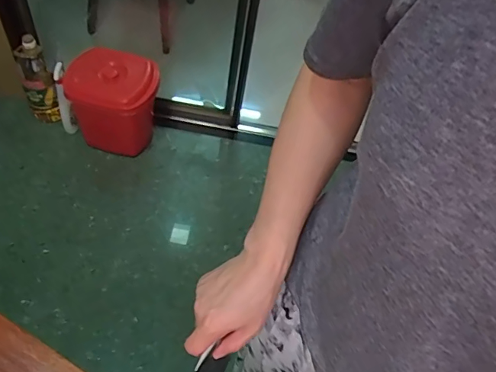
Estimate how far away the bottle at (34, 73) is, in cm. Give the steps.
Opposite edges: (24, 34), (49, 123)
True size ≈ 36.0 cm
Apparent size = √((49 - 24)² + (123 - 34)²) = 92 px
Focal length ≈ 430 px
Distance = focal length × true size / apparent size = 430 × 36.0 / 92 = 168.3 cm
